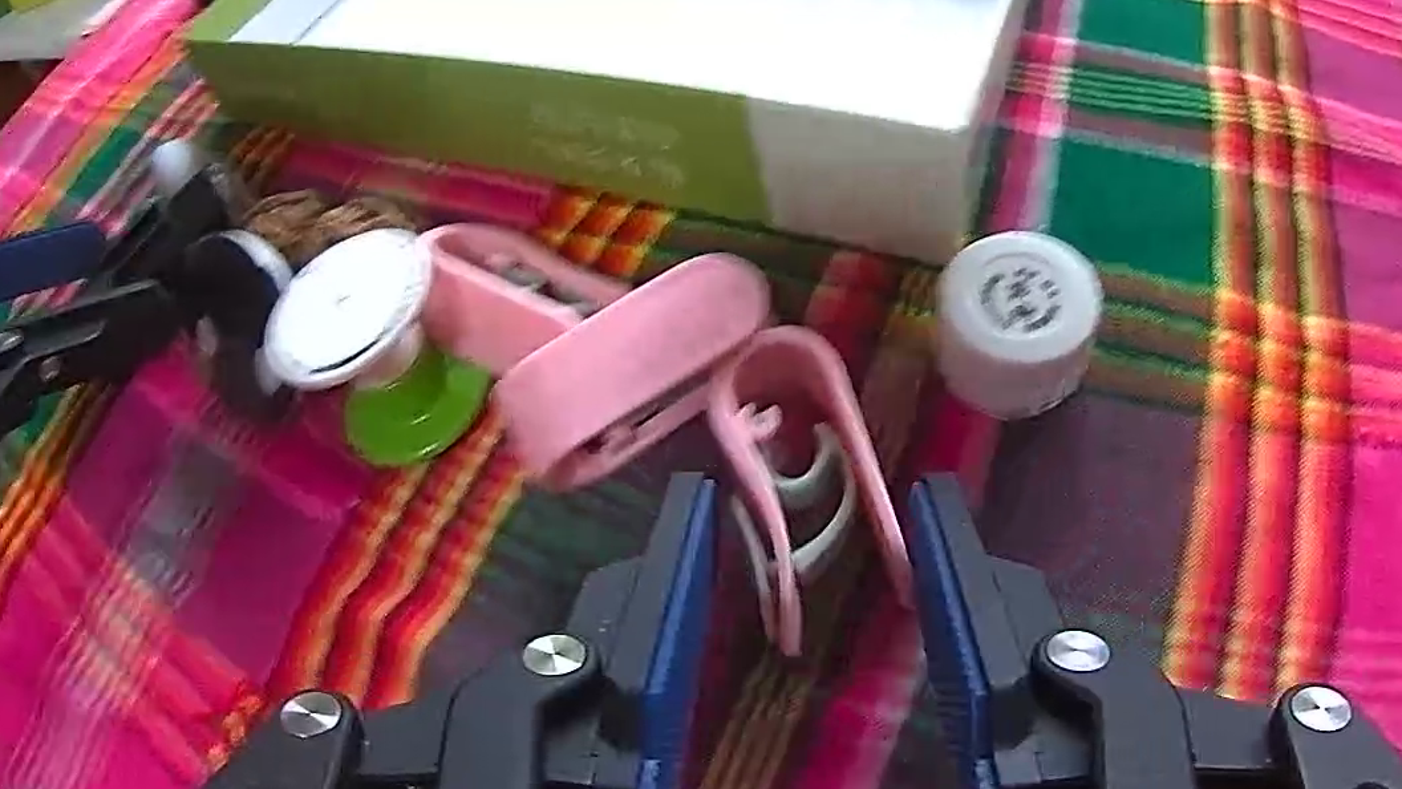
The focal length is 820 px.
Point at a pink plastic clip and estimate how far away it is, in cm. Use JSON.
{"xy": [783, 388], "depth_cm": 12.9}
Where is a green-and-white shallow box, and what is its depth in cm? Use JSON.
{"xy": [740, 11], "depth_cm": 21.8}
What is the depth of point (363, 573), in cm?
12.9
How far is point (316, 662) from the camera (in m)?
0.12
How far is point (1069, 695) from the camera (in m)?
0.07
